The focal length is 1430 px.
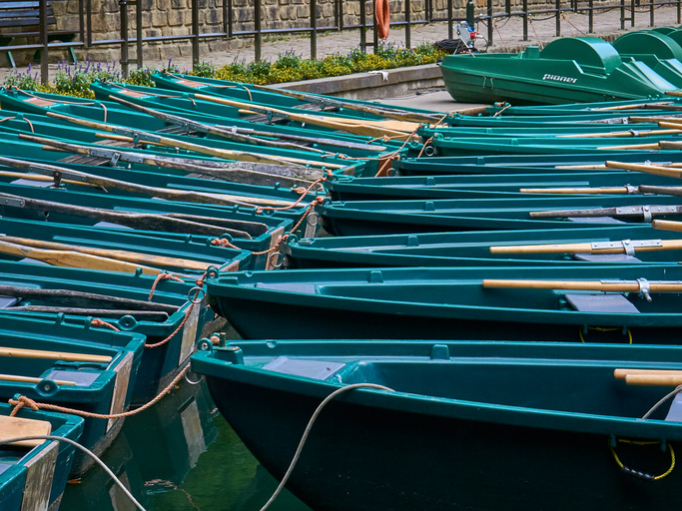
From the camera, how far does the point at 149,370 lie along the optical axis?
6.08m

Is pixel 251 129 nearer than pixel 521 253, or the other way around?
pixel 521 253

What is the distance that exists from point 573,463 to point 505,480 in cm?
25

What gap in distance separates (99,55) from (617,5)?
53.4 feet

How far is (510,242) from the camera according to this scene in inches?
287

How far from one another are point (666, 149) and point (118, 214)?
441 centimetres

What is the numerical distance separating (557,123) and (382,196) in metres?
3.94

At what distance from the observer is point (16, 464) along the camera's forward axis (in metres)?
4.43

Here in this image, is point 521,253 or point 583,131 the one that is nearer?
point 521,253

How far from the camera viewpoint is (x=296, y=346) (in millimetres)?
5363

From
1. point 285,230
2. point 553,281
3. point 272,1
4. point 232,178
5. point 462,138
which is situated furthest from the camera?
point 272,1

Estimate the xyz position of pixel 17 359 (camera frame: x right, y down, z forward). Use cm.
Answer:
(-124, 40, 544)

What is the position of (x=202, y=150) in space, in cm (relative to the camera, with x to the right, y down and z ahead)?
(-100, -76, 1023)

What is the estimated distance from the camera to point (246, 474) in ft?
21.1

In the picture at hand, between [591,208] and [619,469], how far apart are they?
3.54m

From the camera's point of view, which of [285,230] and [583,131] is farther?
[583,131]

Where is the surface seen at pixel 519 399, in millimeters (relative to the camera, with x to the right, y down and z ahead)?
(655, 529, 5243)

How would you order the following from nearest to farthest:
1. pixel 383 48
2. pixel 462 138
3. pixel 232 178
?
1. pixel 232 178
2. pixel 462 138
3. pixel 383 48

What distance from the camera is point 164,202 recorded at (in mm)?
8234

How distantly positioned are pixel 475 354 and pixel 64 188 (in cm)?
400

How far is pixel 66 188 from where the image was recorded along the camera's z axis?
8.65 m

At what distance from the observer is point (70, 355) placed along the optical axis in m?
5.40

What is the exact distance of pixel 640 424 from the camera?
4639mm
